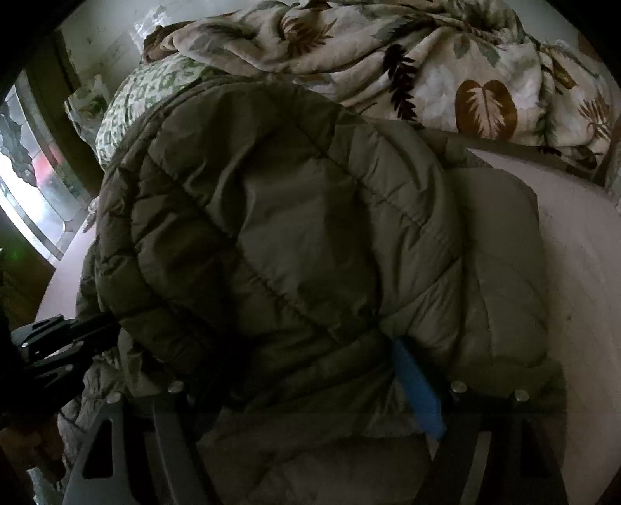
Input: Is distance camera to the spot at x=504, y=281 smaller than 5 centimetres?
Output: no
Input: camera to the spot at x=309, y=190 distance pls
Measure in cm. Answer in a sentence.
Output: From where the picture was taken, the spot at x=309, y=190 is about 10.7 centimetres away.
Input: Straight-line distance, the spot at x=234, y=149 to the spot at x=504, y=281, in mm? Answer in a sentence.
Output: The vector from the spot at x=234, y=149 to the spot at x=504, y=281 has a length of 163 millimetres.
